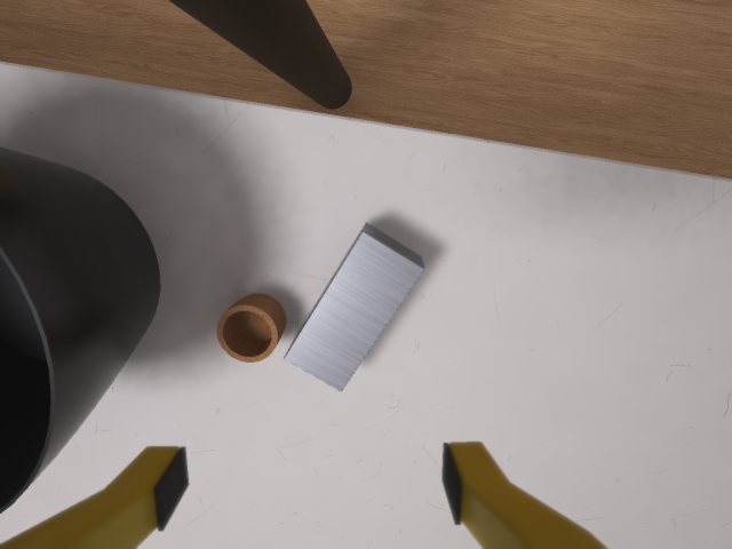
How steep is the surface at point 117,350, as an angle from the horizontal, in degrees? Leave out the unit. 79
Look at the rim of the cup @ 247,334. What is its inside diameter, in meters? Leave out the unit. 0.037
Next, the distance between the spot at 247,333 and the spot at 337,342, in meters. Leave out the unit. 0.086
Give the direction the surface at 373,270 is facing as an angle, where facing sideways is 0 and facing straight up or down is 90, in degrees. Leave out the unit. 90
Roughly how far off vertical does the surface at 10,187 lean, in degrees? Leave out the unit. 9
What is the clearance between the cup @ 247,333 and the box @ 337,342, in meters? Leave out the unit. 0.009
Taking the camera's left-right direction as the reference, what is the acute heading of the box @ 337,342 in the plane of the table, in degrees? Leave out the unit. 59
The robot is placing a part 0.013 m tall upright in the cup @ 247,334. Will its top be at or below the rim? Yes
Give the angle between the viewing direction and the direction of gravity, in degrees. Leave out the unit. 16
